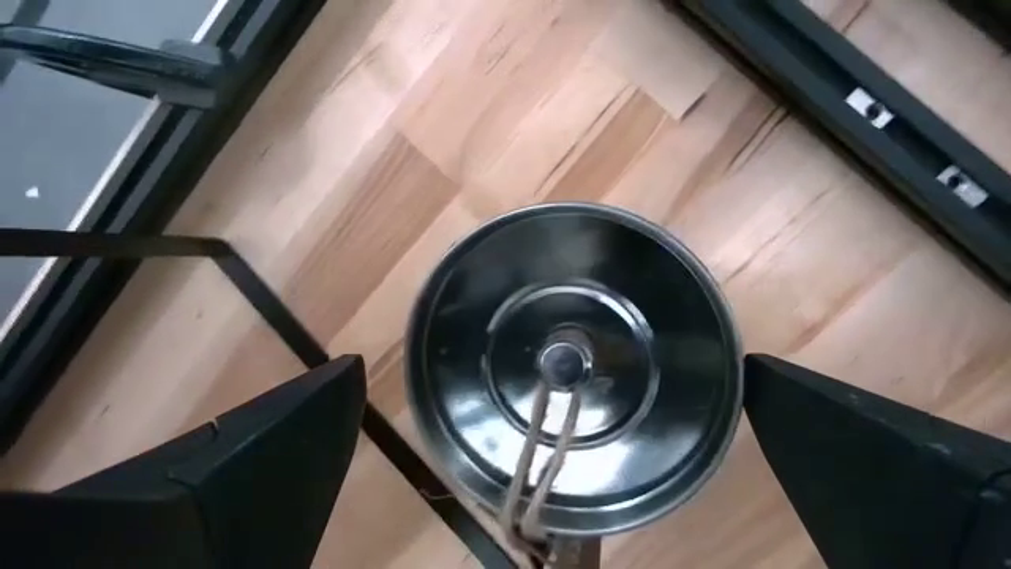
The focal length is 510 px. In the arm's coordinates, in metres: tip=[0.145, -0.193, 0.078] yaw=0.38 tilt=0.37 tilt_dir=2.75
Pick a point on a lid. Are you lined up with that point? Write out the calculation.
Lid: at (571, 299)
Where the gripper would land: (567, 367)
Offset right in the picture ≈ -0.001 m
Offset up in the picture ≈ 0.014 m
Picture right, in the arm's axes = (cos(yaw), sin(yaw)) = (cos(0.38), sin(0.38)) = (0.929, 0.371)
Picture up, in the arm's axes = (-sin(yaw), cos(yaw)) = (-0.371, 0.929)
Move = offset right × picture right + offset up × picture up = -0.001 × (0.929, 0.371) + 0.014 × (-0.371, 0.929) = (-0.006, 0.013) m
Target = tip + move = (0.145, -0.193) + (-0.006, 0.013) = (0.139, -0.180) m
Length of the move = √((-0.006)² + 0.013²) = 0.014 m
Lined up (within 0.02 m)? 0.014 < 0.02, so yes
